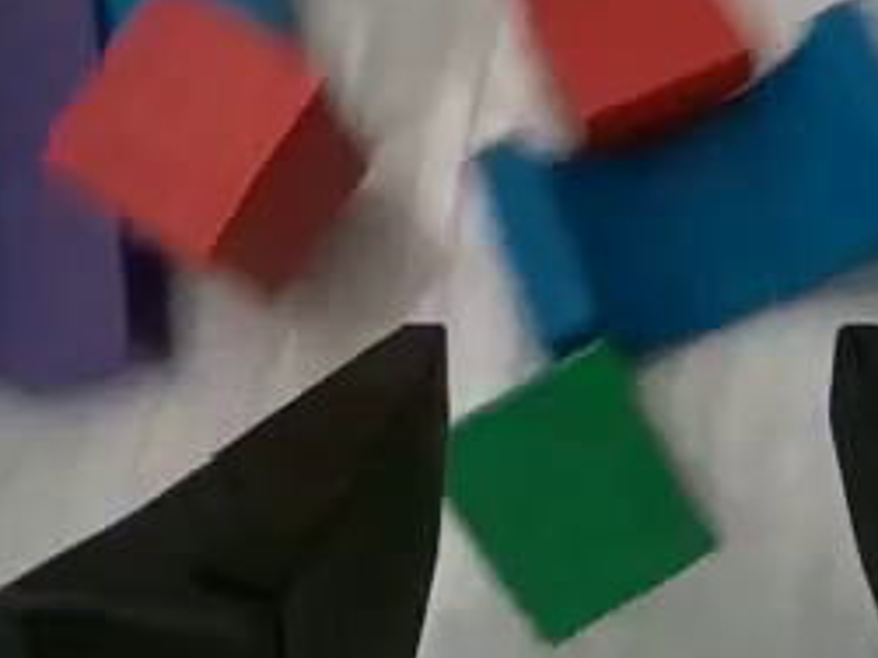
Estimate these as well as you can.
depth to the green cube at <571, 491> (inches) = 6.0
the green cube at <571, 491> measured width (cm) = 2.9
